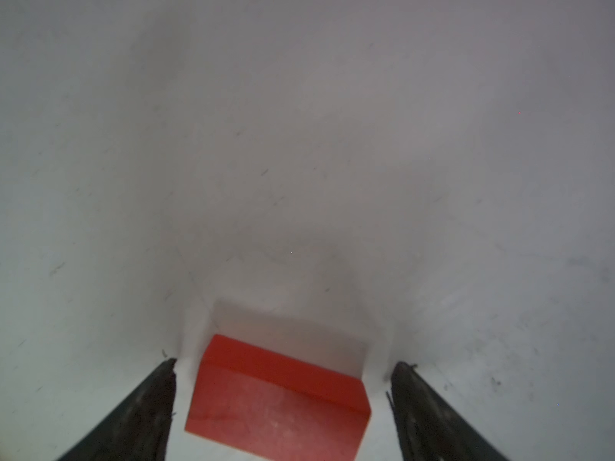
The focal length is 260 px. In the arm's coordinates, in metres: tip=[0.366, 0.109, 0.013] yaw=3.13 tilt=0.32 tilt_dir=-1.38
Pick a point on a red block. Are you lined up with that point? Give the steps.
Red block: pixel (277, 407)
Spot straight below the gripper: (289, 378)
Gap right in the picture: about -0.004 m
Gap up in the picture: about -0.004 m
Picture right, in the arm's axes = (cos(yaw), sin(yaw)) = (cos(3.13), sin(3.13)) = (-1.000, 0.012)
Picture up, in the arm's axes = (-sin(yaw), cos(yaw)) = (-0.012, -1.000)
Move = gap right * picture right + gap up * picture up = -0.004 * (-1.000, 0.012) + (-0.004) * (-0.012, -1.000) = (0.004, 0.004) m
Goal = tip + move = (0.366, 0.109) + (0.004, 0.004) = (0.370, 0.113) m
Length of the move = sqrt(0.004^2 + 0.004^2) = 0.006 m
Lined up (within 0.02 m)? 0.006 < 0.02, so yes
